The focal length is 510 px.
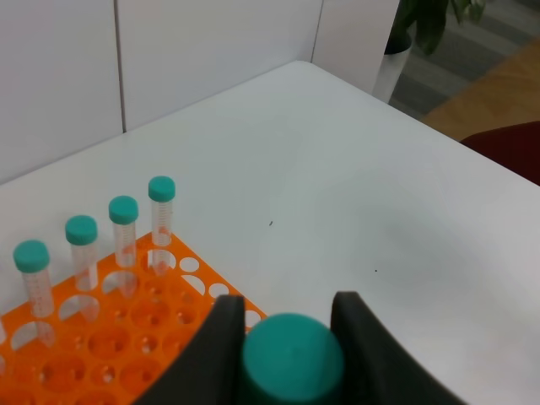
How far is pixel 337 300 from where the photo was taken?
11.6 centimetres

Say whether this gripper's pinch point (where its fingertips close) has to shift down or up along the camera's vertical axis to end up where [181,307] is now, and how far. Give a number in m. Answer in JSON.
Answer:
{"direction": "down", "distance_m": 0.047}

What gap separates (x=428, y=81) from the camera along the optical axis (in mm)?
2305

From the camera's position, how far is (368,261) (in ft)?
1.644

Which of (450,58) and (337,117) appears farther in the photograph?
(450,58)

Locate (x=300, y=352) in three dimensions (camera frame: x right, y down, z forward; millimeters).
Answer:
(5, 30, 104)

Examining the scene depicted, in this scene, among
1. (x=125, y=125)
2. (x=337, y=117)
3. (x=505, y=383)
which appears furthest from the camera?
(x=337, y=117)

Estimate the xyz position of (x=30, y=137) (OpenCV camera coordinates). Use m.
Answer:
(-0.228, -0.063, 0.483)

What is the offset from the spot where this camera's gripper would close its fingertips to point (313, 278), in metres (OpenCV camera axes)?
(0.032, 0.038, 0.346)

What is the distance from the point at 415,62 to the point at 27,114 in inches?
88.26

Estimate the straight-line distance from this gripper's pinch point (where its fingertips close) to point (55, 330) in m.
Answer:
0.281

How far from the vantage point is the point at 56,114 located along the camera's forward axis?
1.609 feet

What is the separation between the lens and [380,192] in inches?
23.20

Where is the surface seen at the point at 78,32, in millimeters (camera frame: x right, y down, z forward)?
(-174, -152, 456)

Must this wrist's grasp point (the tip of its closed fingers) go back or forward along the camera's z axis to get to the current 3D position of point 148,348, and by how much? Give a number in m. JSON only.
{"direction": "forward", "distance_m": 0.239}

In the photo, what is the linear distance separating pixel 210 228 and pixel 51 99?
0.617ft

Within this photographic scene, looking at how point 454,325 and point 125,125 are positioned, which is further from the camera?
point 125,125

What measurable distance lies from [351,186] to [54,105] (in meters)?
0.320

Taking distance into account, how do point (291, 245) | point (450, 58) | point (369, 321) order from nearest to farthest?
point (369, 321), point (291, 245), point (450, 58)

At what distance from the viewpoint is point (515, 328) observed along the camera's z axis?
473 mm

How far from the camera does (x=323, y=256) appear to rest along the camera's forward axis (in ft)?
1.618

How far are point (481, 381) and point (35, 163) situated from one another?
44.9 centimetres

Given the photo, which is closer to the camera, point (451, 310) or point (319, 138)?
point (451, 310)

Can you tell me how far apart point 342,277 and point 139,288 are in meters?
0.187

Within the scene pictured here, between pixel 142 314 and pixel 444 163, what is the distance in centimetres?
44.5

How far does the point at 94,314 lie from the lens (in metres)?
0.373

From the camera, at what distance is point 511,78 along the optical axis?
8.194 ft
